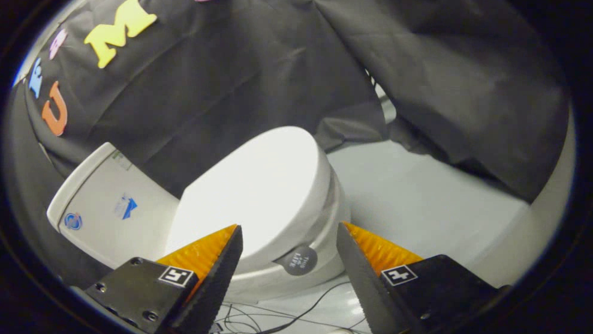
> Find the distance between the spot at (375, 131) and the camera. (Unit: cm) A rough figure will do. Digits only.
101
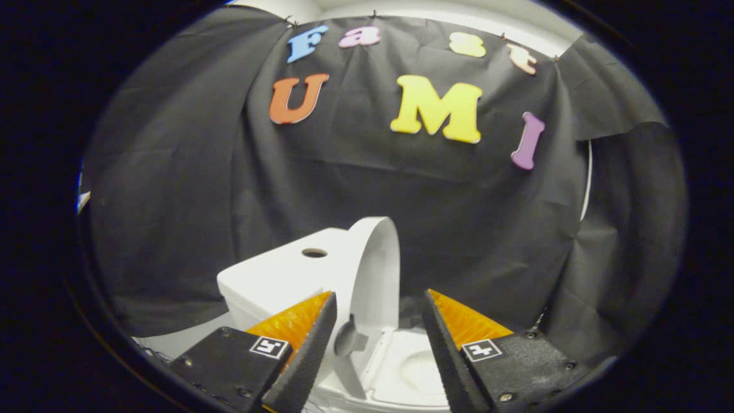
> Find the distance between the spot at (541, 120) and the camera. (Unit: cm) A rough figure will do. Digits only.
64
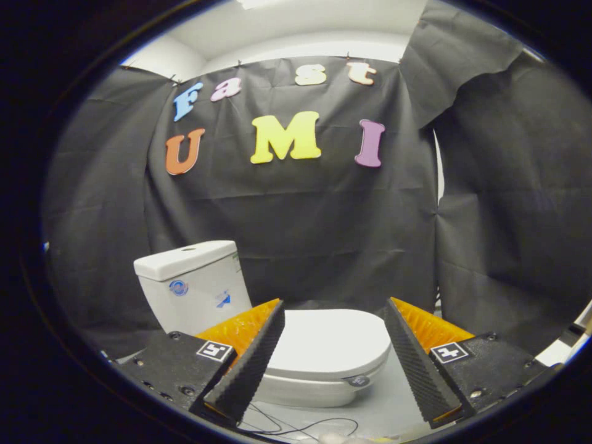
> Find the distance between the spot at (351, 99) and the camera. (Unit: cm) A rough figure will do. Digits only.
93
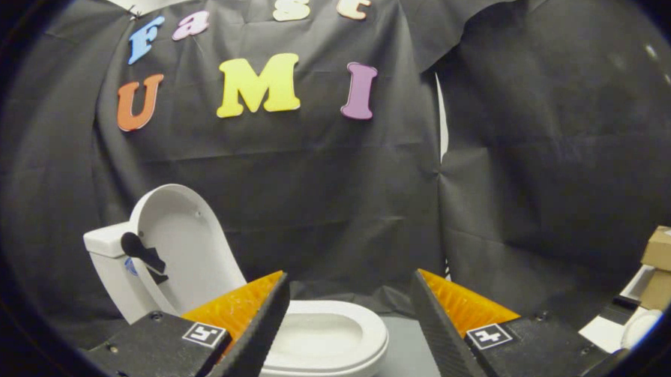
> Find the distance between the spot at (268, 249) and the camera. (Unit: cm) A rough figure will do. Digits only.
115
